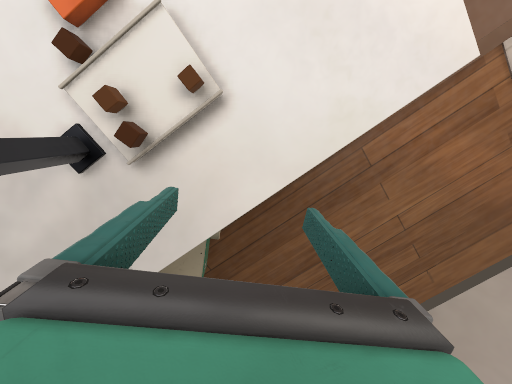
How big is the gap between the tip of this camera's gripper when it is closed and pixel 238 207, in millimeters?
245

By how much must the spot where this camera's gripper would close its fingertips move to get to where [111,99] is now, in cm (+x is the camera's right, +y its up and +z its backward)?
(-21.7, 16.4, -12.0)

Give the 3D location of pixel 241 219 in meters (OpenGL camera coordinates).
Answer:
(-0.090, -0.171, -1.280)

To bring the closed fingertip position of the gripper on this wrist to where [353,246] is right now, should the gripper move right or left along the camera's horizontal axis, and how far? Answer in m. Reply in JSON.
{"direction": "right", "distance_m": 0.081}

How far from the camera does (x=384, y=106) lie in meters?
0.405

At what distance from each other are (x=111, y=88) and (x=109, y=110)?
3.5 cm

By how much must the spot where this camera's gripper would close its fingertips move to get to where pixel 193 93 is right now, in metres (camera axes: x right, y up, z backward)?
(-0.097, 0.191, -0.155)

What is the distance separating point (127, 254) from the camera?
113 mm

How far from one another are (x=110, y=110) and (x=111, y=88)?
34 millimetres

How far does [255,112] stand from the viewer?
0.398 meters

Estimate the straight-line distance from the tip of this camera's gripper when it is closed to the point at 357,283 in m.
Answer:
0.120

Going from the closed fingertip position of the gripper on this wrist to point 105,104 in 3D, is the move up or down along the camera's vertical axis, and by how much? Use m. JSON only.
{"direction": "up", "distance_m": 0.157}

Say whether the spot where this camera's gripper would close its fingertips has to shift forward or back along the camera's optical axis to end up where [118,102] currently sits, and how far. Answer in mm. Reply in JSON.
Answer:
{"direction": "forward", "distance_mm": 123}

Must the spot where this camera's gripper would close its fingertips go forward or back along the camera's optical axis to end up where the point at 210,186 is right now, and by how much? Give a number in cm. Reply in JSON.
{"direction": "forward", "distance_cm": 22.7}

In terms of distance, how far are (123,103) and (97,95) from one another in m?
0.035

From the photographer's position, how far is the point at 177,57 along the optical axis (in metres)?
0.346

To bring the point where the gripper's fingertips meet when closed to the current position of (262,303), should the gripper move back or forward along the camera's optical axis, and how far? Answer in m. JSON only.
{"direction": "back", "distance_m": 0.140}

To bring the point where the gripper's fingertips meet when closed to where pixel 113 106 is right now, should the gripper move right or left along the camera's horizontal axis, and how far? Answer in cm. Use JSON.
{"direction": "left", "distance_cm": 21.8}

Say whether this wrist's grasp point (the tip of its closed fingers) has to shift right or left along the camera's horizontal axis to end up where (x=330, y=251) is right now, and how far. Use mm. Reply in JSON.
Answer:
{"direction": "right", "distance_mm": 67}

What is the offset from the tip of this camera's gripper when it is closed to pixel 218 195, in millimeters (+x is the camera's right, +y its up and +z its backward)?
(-68, 10, -234)
